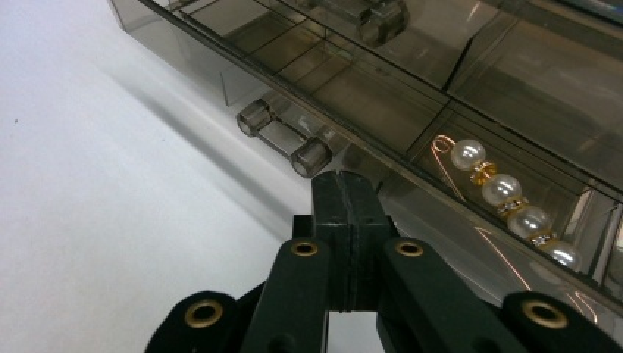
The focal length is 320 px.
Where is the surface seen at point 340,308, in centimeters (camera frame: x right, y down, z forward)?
(0.7, 3.3, 7.9)

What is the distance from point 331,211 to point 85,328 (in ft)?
0.366

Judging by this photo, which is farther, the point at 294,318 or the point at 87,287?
the point at 87,287

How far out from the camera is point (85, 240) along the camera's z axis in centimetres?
14.0

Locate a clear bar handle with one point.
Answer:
(284, 137)

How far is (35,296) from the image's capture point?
0.416ft

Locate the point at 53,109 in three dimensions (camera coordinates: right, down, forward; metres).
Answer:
(-0.146, -0.038, 0.179)

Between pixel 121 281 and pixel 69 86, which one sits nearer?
pixel 121 281

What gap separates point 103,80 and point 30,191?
79 mm

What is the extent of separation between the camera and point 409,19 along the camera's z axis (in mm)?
89

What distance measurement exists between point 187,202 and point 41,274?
0.063 meters

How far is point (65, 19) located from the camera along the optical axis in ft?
0.731

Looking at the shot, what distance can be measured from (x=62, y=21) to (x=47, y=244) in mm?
172

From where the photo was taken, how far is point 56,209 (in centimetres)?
14.7

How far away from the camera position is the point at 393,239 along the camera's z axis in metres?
0.073

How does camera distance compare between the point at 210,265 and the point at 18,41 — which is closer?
the point at 210,265

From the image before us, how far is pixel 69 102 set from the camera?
0.182 m

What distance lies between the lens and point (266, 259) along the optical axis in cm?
13.9
